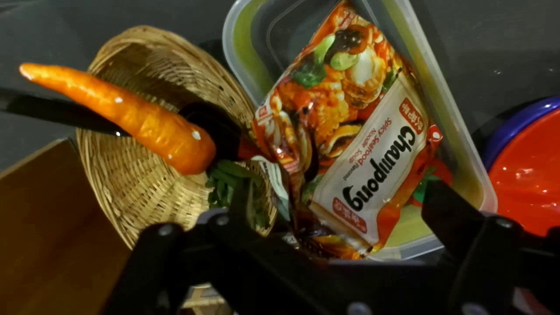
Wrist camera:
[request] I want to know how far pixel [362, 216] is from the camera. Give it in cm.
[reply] Around 22.2cm.
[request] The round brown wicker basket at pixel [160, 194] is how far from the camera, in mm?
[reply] Around 338mm.
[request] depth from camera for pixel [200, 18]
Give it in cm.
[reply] Around 27.1cm.
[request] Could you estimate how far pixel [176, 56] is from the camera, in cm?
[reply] Around 24.4cm.
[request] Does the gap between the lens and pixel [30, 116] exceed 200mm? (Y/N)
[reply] Y.
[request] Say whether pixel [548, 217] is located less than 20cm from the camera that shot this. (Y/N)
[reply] N.
